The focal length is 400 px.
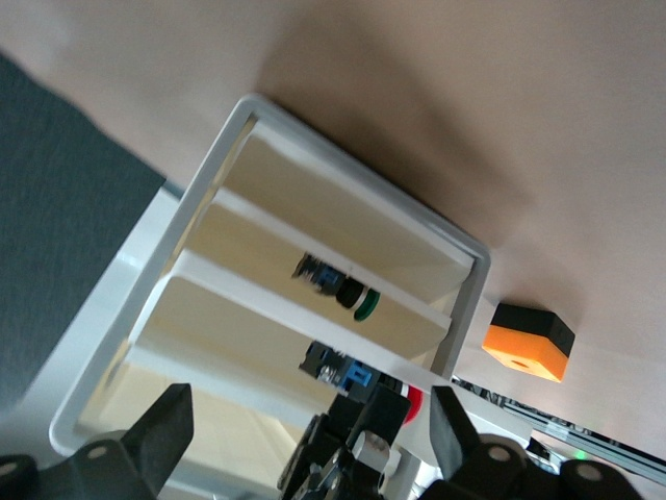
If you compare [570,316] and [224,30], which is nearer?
[224,30]

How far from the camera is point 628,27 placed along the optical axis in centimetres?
16.4

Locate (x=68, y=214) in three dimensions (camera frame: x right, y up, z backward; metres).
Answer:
(-1.596, 0.240, -2.380)

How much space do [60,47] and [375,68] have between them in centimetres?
39.4

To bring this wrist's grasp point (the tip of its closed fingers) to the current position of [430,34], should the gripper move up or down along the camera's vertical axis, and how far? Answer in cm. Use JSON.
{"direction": "up", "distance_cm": 17.7}

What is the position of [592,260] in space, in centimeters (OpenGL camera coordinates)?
(21.4, -0.5, -33.4)

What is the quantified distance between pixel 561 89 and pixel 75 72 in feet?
1.755

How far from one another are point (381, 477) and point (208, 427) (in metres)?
0.253

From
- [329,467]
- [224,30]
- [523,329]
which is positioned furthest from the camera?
[523,329]

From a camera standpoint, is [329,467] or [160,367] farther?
[160,367]

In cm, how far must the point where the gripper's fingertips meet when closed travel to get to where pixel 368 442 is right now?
7.1

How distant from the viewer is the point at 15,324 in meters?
2.285

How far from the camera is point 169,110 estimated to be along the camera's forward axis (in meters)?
0.459

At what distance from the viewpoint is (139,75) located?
1.346 ft

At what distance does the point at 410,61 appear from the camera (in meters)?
0.233

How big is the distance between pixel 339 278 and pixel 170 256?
0.142 meters

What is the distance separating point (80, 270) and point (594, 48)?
285.9 centimetres

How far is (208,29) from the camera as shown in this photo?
0.957 ft

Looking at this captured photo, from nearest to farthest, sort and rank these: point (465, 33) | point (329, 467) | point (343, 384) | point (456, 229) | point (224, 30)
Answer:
1. point (465, 33)
2. point (329, 467)
3. point (343, 384)
4. point (224, 30)
5. point (456, 229)

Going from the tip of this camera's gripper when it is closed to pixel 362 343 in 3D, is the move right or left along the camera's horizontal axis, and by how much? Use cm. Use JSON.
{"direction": "right", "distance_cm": 2.7}

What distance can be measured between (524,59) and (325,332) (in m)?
0.186

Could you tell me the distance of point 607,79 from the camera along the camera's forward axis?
187 mm

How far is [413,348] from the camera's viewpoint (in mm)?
412

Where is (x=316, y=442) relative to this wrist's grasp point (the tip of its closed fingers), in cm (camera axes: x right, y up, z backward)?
(-0.2, -5.5, -8.7)

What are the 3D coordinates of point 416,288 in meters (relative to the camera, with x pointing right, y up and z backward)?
(0.087, -0.036, -0.438)

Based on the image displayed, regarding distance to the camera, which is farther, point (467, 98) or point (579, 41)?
point (467, 98)

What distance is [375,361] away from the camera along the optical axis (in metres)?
0.260
